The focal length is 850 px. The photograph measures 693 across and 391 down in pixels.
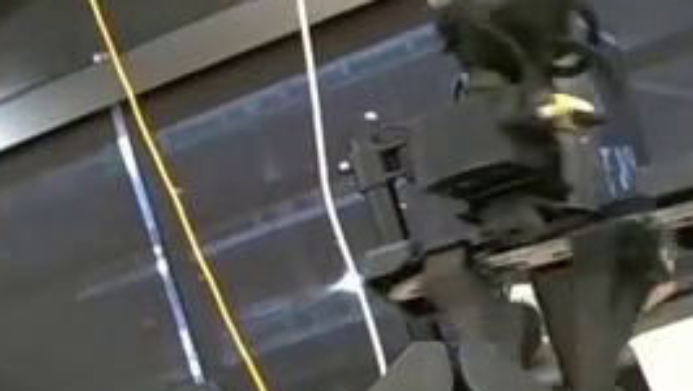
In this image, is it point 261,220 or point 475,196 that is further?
point 261,220

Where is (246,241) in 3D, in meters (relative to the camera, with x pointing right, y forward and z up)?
(-0.372, 3.138, -0.172)

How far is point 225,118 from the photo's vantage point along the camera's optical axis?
319.2 centimetres

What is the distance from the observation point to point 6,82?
332.2 centimetres

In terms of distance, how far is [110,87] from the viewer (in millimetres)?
3258

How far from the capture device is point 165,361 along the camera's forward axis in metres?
3.13

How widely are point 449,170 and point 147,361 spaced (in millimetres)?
2945

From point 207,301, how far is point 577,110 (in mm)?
2837

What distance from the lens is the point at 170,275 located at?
316.2 cm

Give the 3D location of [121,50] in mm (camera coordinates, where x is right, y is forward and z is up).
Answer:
(-861, 3258, 549)

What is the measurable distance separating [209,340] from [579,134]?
2835 mm

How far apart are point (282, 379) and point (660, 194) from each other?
282.3cm

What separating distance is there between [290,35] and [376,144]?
80.22 inches

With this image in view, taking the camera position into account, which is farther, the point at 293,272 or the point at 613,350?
the point at 293,272

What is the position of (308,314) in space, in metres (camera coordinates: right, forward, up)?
(-0.138, 3.081, -0.437)

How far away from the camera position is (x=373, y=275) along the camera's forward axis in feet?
1.41

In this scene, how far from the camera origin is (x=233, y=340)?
3.10 metres

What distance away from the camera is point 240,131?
3.18 m

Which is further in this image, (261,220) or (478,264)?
(261,220)

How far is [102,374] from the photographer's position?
315.6 centimetres

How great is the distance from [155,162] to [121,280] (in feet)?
1.52
